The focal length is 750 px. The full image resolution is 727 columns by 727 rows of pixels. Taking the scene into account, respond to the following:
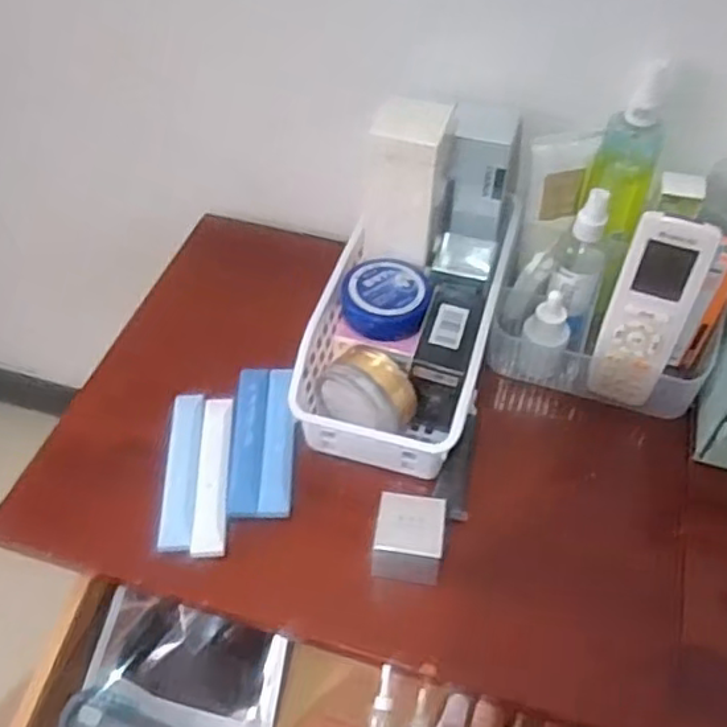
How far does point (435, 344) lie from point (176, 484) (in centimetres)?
20.6

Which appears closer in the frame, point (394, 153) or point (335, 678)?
point (394, 153)

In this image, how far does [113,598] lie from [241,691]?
0.398 feet

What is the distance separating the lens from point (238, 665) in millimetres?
560

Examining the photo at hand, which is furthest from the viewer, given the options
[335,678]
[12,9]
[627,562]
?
[12,9]

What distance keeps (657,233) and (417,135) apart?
0.566 feet

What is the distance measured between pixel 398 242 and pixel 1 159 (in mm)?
950

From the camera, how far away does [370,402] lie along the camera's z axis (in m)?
0.52

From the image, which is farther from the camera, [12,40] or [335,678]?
[12,40]

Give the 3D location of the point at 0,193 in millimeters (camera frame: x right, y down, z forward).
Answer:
(-584, -273, 1212)

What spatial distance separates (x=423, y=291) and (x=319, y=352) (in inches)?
3.51

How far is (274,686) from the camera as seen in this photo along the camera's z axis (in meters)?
0.56

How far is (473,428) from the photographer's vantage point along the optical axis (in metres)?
0.56

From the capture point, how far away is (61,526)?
1.808ft

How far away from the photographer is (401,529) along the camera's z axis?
1.568ft

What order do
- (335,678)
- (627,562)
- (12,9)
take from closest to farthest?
(627,562) → (335,678) → (12,9)

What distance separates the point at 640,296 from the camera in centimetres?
52.5

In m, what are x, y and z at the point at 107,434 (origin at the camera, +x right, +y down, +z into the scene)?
(-0.203, 0.056, 0.597)

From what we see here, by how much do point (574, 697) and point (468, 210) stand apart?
0.35 m

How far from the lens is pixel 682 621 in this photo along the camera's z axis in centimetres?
47.7

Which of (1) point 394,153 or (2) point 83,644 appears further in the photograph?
(2) point 83,644

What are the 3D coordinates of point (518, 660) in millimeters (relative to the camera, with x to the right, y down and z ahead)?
(98, 186, 473)

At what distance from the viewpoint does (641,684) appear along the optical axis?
458mm
